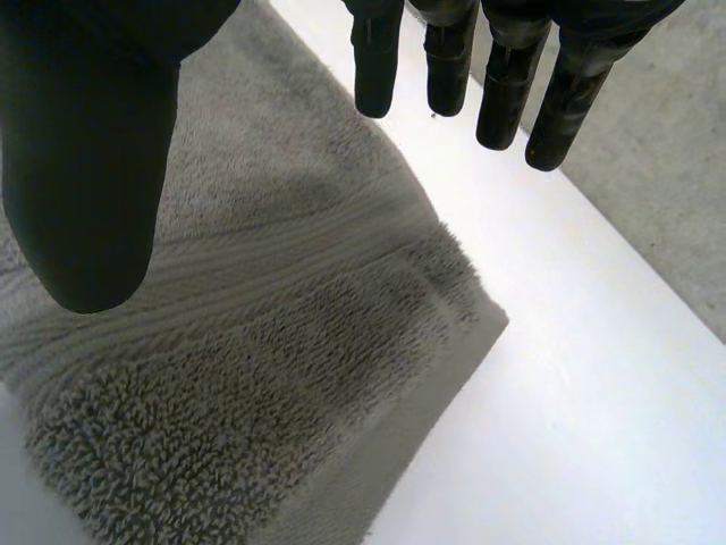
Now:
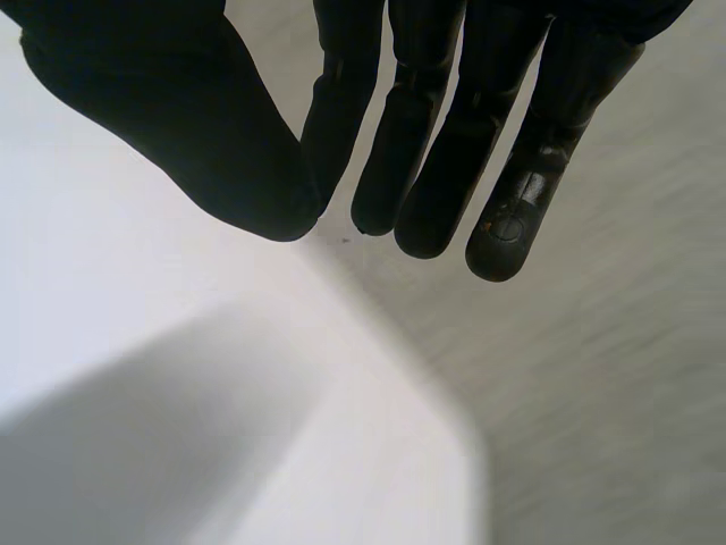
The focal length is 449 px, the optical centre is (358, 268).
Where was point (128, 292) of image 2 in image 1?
[512, 265]
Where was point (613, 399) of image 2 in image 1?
out of view
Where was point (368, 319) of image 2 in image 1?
[660, 286]
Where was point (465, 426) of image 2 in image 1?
out of view
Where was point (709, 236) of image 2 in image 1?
out of view
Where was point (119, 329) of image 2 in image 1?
[522, 299]
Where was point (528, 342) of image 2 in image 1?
out of view
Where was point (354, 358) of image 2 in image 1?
[665, 327]
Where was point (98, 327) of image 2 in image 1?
[511, 297]
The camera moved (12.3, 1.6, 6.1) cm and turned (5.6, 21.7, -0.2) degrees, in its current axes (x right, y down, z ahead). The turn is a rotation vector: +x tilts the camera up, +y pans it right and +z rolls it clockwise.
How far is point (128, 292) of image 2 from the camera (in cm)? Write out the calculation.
Same point in image 1: (512, 265)
Lens distortion: small
With the camera's turn undone = (512, 265) rotated by (-5.6, -21.7, 0.2) degrees = (336, 309)
Parallax in x = 336 - 128 = 208 px
Pixels from centre = 336 - 358 = -22 px
Depth = (focal length × move right - pixels from centre × move ahead) / parallax = (449 × 12.3 - (-22) × 6.1) / 208 = (5522.7 - (-134.2)) / 208 = 5656.9 / 208 = 27.2 cm
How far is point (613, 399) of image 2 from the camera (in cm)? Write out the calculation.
Same point in image 1: out of view, so can't triangulate
Depth by eye ≈ 52.9 cm
